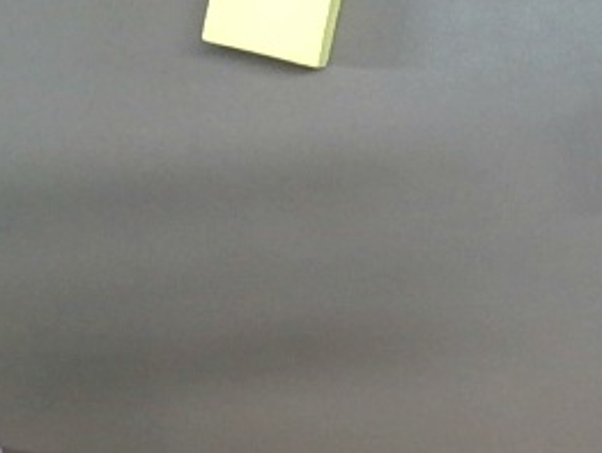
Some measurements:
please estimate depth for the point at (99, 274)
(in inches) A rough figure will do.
The point at (99, 274) appears at a camera distance of 23 in.
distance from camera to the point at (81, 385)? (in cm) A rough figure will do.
Along the camera's viewing axis, the point at (81, 385) is 61 cm out.
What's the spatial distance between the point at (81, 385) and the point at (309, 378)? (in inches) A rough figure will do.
The distance separating the point at (81, 385) and the point at (309, 378) is roughly 6 in.
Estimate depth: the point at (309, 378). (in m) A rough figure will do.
The estimated depth of the point at (309, 378) from the camera is 0.58 m.
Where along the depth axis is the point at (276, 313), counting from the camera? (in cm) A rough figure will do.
The camera is separated from the point at (276, 313) by 58 cm.
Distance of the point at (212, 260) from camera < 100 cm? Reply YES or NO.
YES
